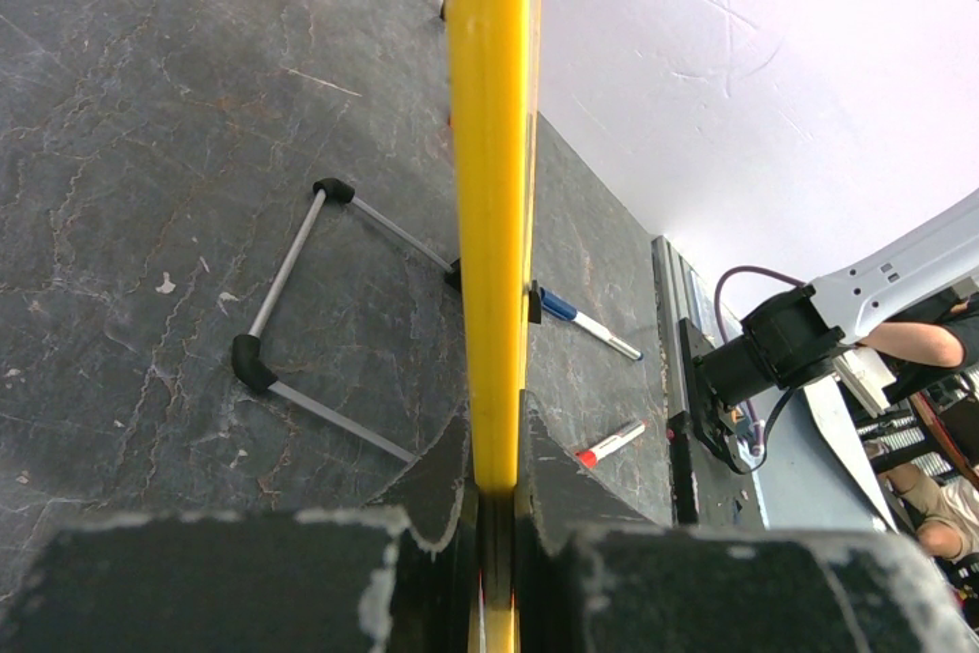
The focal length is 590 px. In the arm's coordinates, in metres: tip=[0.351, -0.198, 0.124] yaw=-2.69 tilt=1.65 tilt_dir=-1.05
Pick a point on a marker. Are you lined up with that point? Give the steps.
Marker: pixel (559, 309)
Where the gripper would land if it went straight down: (286, 556)
Gap right in the image ≈ 0.167 m
Gap up in the image ≈ 0.255 m
Image right, in the arm's axes = (cos(yaw), sin(yaw)) = (cos(-2.69), sin(-2.69)) = (-0.900, -0.436)
Image up, in the arm's axes = (-sin(yaw), cos(yaw)) = (0.436, -0.900)
Move = gap right × image right + gap up × image up = 0.167 × (-0.900, -0.436) + 0.255 × (0.436, -0.900) = (-0.039, -0.302) m
New position = tip + move = (0.351, -0.198) + (-0.039, -0.302) = (0.312, -0.500) m
Distance to move = √((-0.039)² + (-0.302)²) = 0.305 m
Lined up (within 0.02 m)? 0.305 ≥ 0.02, so no
